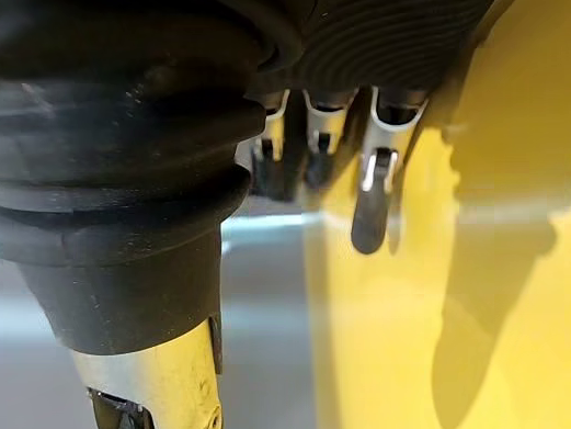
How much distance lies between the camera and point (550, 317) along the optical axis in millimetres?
90

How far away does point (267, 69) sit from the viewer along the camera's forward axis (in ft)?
0.258

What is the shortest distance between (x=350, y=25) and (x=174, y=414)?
0.106 metres

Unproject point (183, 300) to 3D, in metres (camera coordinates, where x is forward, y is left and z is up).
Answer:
(0.072, 0.022, -0.019)

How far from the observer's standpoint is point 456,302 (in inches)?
5.09

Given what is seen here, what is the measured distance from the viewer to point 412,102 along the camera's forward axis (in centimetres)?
12.7

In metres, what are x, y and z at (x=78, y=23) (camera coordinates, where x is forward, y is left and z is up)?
(0.040, 0.025, 0.023)

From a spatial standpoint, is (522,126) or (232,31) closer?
(232,31)

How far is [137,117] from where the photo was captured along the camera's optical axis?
4.9 centimetres

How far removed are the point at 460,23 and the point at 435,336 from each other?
116mm

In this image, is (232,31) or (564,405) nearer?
(232,31)

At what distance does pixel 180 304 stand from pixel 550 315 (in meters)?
0.096

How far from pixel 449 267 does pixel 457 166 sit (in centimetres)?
3.9

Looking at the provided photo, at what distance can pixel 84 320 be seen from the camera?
0.215ft

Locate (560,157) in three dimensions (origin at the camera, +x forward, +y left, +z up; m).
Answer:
(0.086, -0.070, 0.014)

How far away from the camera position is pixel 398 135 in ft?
0.469

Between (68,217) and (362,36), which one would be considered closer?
(68,217)

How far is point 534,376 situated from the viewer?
96 millimetres

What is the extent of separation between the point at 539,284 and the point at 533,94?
5.2 cm

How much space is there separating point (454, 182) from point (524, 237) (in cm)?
3.5

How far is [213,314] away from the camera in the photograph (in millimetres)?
83
